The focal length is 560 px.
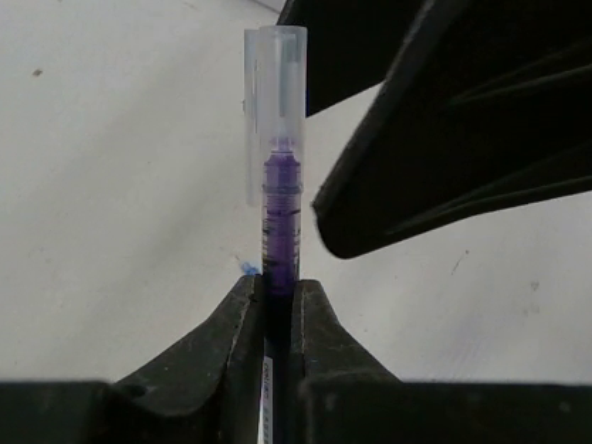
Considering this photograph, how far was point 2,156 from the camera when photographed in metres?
0.374

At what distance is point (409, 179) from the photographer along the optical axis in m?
0.106

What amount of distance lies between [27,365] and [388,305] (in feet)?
0.706

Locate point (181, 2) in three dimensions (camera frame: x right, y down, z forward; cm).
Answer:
(-9.1, -17.5, 44.5)

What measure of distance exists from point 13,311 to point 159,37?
0.226 m

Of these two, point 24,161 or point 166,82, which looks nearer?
point 24,161

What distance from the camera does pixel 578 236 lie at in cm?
37.8

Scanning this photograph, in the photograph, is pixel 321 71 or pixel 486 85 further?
pixel 321 71

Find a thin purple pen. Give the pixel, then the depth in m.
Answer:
[278, 189], 0.139 m

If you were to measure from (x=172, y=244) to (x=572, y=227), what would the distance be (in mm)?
271

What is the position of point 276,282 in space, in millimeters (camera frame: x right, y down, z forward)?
(-5, 16, 142)

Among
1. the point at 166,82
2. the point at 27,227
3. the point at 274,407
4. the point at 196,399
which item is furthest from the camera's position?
the point at 166,82

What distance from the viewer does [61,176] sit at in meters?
0.370

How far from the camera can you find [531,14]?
0.297 feet

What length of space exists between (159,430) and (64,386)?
0.49 inches

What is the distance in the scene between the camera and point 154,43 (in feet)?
1.393

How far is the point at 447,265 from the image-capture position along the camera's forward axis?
36.2 cm

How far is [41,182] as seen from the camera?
14.48 inches
